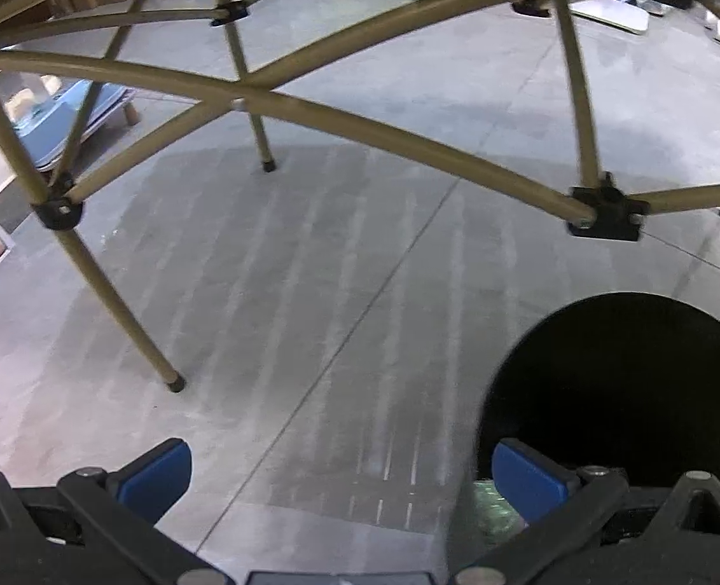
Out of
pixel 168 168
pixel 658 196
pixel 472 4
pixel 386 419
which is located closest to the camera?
pixel 472 4

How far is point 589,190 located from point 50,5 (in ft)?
11.465

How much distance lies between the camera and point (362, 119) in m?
0.228

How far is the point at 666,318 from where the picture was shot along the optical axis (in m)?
0.259

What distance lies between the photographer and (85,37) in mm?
1710

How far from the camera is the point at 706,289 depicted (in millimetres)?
575

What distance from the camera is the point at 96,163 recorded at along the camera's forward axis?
92.1cm

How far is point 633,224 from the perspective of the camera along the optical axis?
24.7 cm

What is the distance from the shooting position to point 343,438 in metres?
0.507

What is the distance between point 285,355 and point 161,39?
55.62 inches

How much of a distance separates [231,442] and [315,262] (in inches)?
10.89

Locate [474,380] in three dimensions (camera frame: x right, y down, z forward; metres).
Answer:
(0.132, 0.100, 0.533)

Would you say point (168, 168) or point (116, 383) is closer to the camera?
point (116, 383)

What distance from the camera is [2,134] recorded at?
0.838ft

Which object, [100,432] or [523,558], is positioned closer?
[523,558]

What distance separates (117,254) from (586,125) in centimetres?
71.8

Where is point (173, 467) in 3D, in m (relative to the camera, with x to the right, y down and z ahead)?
(-0.051, 0.047, 0.116)

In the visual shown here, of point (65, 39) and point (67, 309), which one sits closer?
point (67, 309)

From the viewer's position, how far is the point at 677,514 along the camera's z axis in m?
0.069

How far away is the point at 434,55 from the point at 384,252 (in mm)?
672

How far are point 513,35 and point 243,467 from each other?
1.226 meters

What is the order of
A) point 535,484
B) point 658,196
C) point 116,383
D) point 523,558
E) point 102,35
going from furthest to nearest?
point 102,35, point 116,383, point 658,196, point 535,484, point 523,558

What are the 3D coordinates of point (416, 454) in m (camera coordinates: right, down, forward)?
(0.061, 0.173, 0.488)
